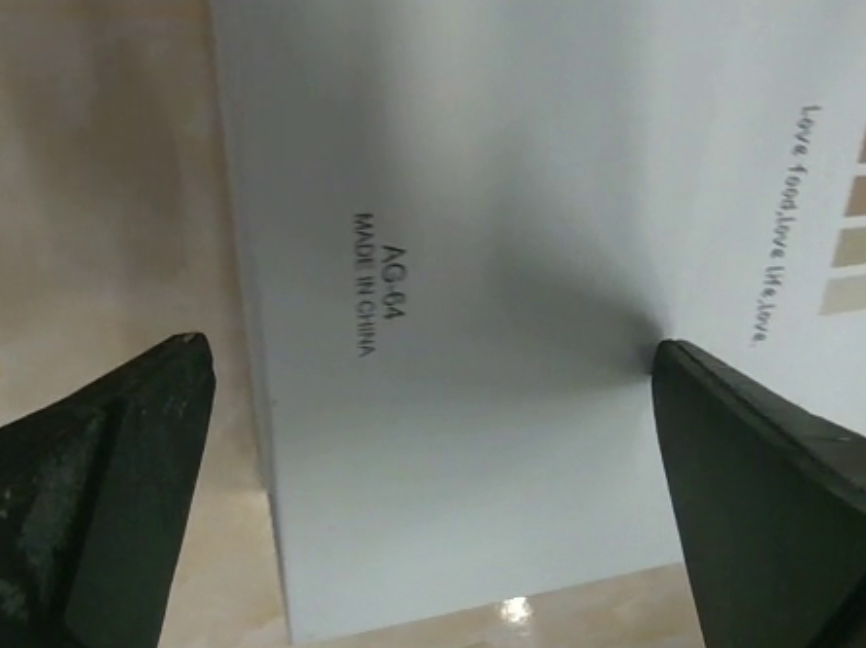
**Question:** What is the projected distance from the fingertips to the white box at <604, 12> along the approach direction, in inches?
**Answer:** 0.9 in

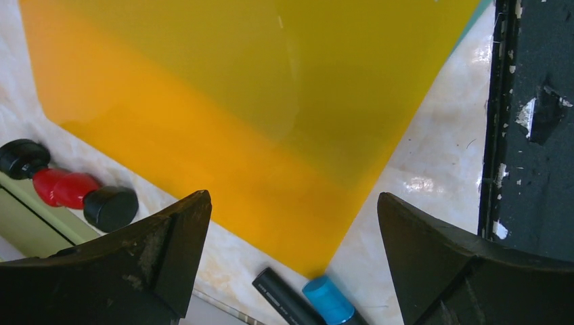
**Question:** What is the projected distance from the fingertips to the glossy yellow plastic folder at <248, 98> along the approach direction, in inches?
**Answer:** 2.8 in

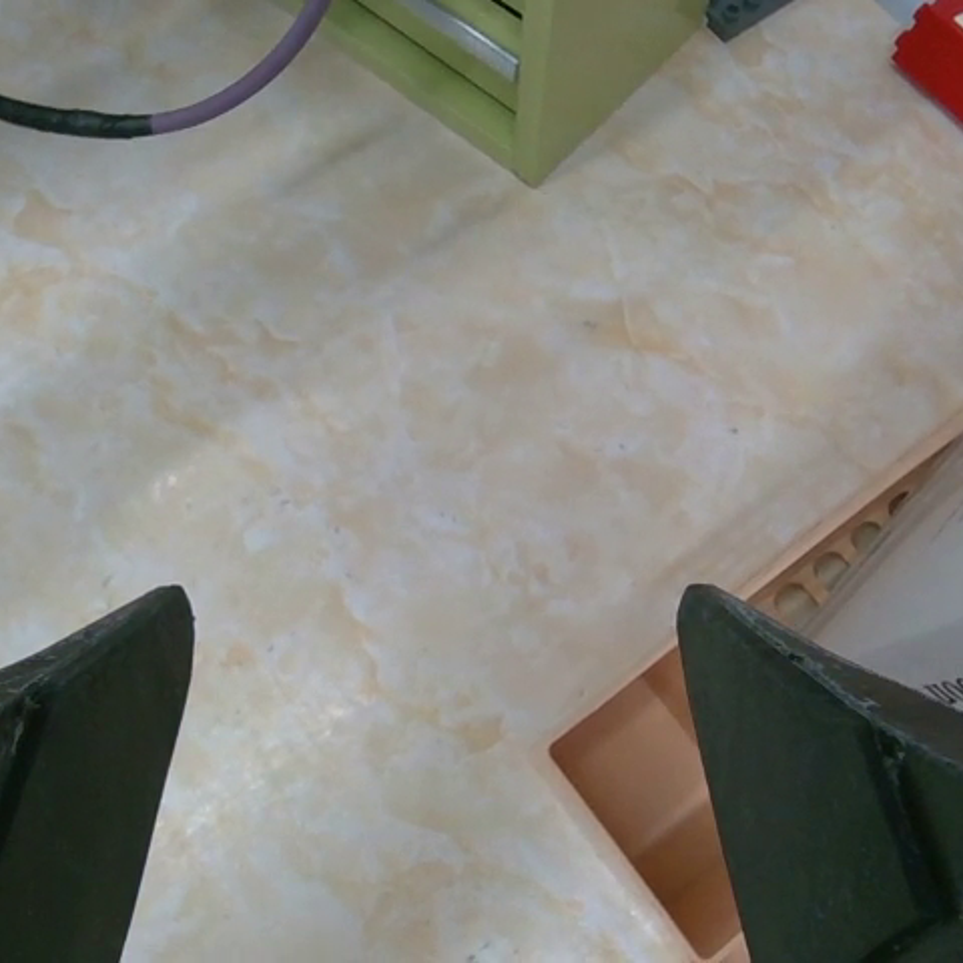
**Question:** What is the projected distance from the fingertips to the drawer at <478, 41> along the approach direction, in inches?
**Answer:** 13.6 in

